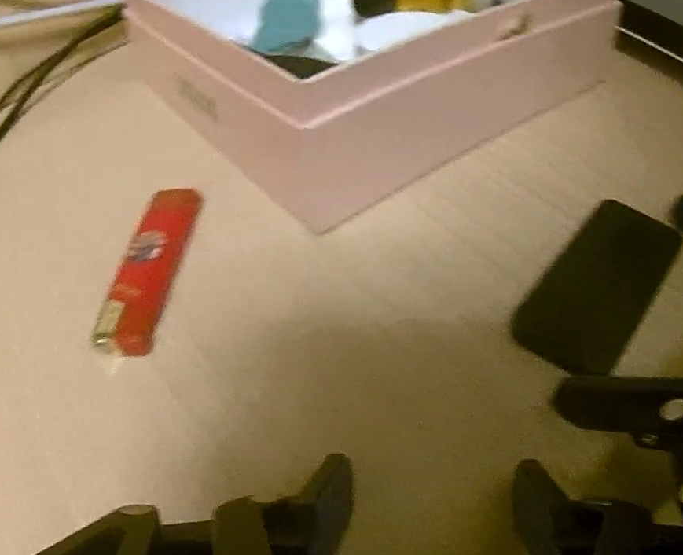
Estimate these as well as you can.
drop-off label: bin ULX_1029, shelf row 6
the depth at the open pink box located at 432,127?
23.1 cm.
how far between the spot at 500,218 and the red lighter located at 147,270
13.7 cm.
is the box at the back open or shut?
it's open at the top, with some things visible inside.
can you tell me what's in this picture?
a robot gripper's dark jaws reach over a pale tabletop with a red lighter, a flat black object that looks like a phone, and an open pink box with things inside.
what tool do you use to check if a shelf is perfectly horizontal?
a spirit level
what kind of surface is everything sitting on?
it's a light, wood-look tabletop.
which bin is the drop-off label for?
the label is for bin ULX_1029.
